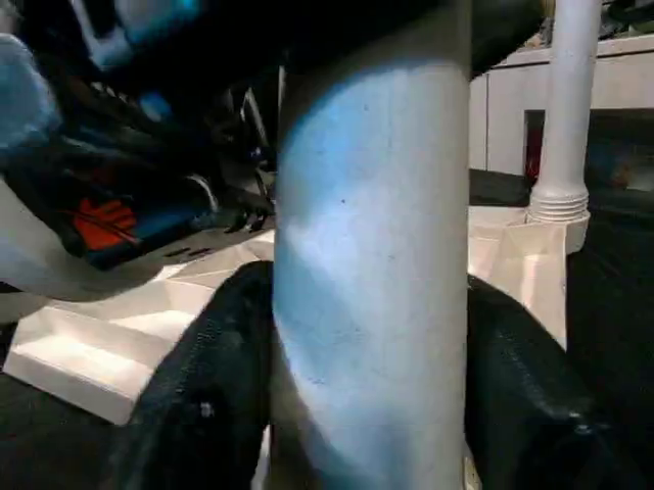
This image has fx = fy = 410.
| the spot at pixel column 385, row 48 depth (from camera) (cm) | 7 |
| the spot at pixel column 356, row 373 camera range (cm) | 7 |
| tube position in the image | column 372, row 256 |
